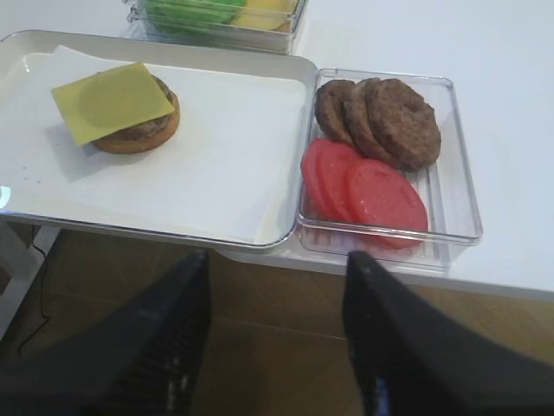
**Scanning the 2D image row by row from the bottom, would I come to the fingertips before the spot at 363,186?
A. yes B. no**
A

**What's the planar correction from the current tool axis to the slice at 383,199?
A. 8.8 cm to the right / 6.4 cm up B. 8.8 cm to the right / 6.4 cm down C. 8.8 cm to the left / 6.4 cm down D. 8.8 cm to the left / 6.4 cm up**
B

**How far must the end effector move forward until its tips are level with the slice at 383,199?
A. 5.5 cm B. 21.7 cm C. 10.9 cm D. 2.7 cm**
B

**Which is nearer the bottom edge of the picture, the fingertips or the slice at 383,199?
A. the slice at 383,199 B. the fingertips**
B

